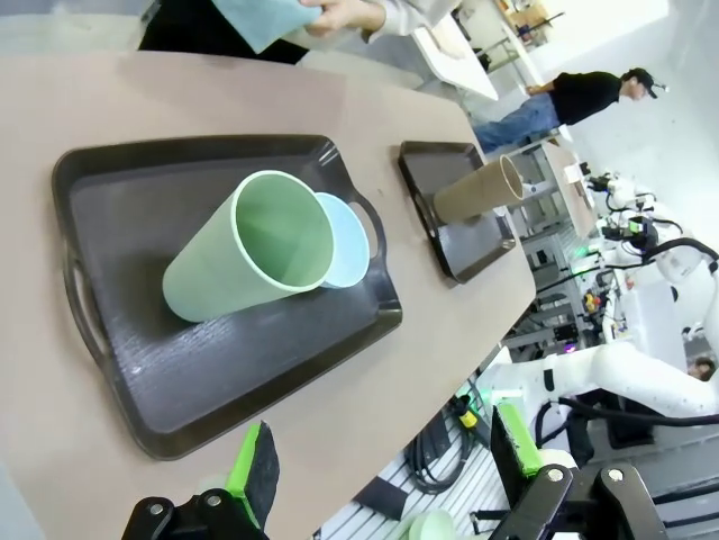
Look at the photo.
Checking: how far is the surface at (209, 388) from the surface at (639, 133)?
roughly 185.8 inches
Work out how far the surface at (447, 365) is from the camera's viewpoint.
roughly 26.1 inches
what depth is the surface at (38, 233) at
roughly 10.9 inches
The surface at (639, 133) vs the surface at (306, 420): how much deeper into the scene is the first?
roughly 119.5 inches
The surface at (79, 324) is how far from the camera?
roughly 10.3 inches
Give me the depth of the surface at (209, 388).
roughly 14.1 inches
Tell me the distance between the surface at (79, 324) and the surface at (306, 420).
roughly 10.3 inches
